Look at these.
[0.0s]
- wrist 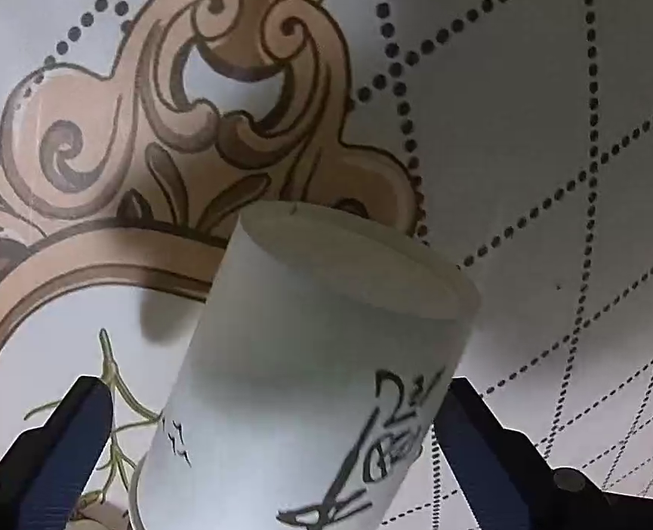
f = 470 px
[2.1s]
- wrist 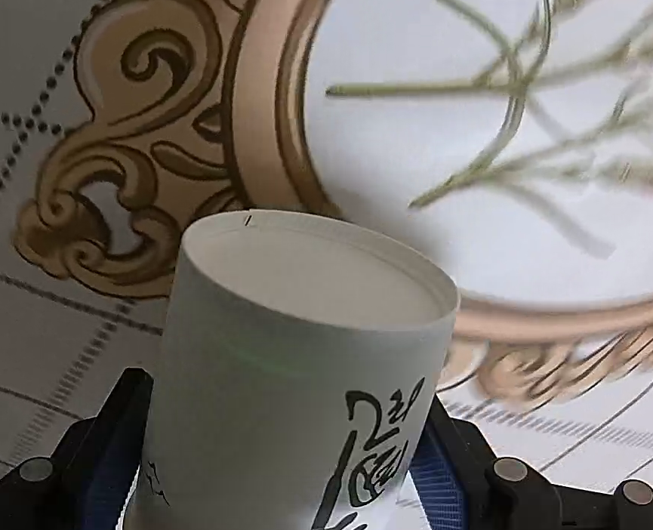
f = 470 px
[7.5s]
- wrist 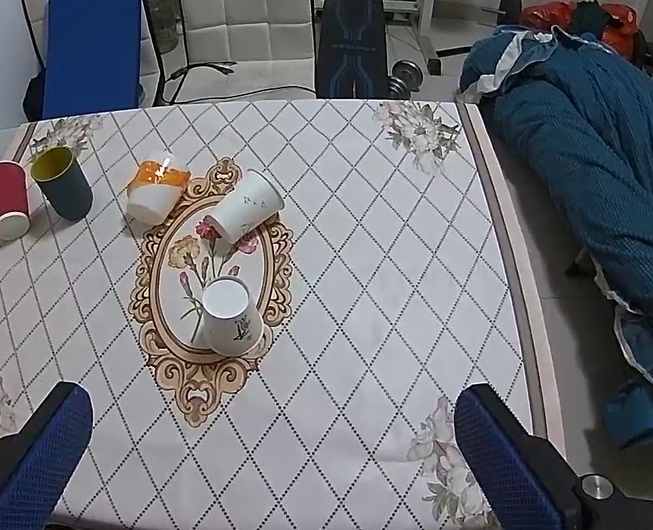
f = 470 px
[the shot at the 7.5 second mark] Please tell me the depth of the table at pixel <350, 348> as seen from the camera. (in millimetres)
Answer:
561 mm
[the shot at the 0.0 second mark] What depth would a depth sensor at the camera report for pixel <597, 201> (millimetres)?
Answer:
122 mm
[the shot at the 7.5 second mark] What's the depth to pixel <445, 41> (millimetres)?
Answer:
2218 mm
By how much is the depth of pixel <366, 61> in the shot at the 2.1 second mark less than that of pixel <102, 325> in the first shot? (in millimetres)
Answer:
40 mm
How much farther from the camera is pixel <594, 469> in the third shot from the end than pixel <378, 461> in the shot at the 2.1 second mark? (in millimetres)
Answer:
131 mm
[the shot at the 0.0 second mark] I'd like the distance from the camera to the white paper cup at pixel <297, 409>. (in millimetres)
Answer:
75 mm
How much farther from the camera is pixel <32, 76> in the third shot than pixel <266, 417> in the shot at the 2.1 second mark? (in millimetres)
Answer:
1103 mm
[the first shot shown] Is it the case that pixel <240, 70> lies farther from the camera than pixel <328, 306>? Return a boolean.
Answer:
True
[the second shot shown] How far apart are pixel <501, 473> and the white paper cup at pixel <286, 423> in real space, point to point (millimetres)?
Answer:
43 mm
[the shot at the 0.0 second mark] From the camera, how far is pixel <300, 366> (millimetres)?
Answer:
74 mm
